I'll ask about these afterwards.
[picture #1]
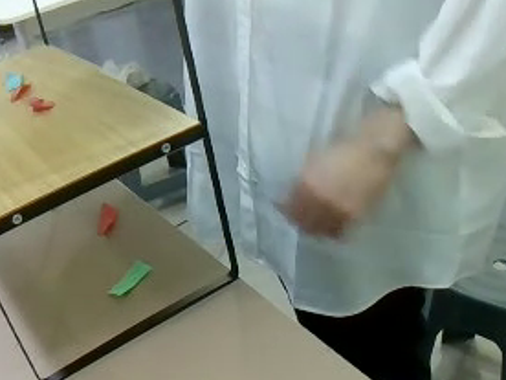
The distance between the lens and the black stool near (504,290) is 1.164 m.
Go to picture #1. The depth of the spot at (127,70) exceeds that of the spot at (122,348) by 1.763 m.
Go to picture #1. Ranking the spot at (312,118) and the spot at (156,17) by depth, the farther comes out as the spot at (156,17).
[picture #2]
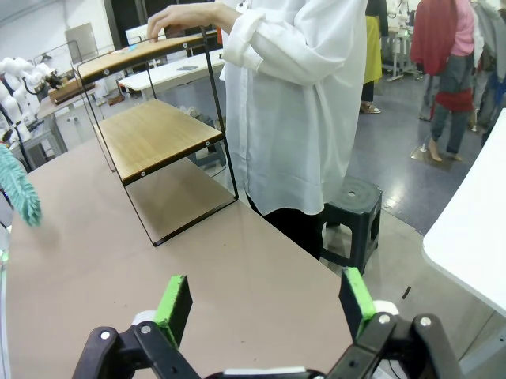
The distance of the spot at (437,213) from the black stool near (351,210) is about 0.927 m.
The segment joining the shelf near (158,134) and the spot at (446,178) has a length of 2.159 m.
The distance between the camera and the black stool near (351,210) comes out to 1.172 m.
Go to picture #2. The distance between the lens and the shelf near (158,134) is 0.562 m.
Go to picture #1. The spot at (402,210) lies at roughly 0.668 m from the camera.
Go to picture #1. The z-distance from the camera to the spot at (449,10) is 0.547 m.
